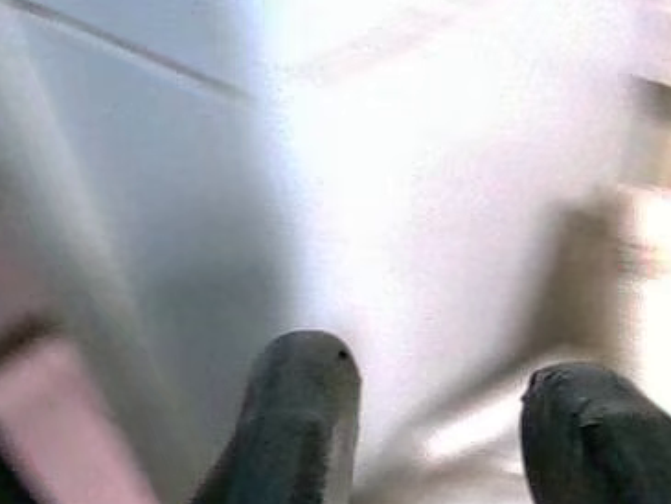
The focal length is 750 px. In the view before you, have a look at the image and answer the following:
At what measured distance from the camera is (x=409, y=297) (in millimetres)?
254

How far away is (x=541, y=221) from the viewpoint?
29.9 centimetres

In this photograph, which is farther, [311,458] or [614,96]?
[614,96]

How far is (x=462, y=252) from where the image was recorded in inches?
10.48

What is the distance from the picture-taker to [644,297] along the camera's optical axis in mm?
230

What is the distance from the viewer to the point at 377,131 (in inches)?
8.10

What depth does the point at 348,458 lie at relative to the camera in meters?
0.078

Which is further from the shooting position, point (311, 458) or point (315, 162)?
point (315, 162)

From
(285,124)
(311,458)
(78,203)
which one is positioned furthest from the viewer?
(78,203)

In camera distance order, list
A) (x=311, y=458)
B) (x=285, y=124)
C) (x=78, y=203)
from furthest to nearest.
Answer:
(x=78, y=203)
(x=285, y=124)
(x=311, y=458)

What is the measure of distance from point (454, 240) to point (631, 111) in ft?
0.375

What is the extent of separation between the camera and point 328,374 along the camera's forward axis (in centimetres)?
8.7

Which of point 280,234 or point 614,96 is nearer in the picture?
point 280,234

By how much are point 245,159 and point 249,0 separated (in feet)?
0.141

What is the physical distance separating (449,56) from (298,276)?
0.075 metres

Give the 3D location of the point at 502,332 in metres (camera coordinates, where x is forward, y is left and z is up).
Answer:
(0.316, -0.073, -0.035)

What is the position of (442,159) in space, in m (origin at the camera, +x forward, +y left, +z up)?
(0.233, -0.033, 0.029)

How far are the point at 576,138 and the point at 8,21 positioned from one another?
7.96 inches

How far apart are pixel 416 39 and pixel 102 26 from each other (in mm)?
83

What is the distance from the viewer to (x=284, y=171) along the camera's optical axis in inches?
7.44

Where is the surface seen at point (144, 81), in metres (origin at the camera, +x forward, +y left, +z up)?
(0.204, 0.050, 0.045)

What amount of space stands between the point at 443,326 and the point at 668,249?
85mm

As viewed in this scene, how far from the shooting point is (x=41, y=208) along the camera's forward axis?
28.5 centimetres
